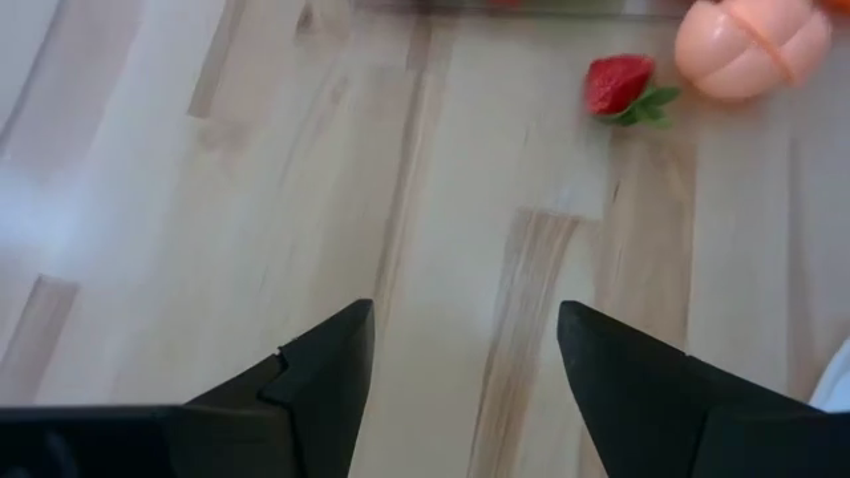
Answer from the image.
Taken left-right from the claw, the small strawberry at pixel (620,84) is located 0.078 m right.
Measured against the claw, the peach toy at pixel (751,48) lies right.
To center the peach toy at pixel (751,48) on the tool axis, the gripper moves 0.129 m right and 0.072 m up.
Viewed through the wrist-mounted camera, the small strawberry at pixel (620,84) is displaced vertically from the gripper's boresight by 0.057 m up.
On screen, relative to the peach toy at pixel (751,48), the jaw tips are lower.
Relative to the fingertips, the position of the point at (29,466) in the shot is lower.
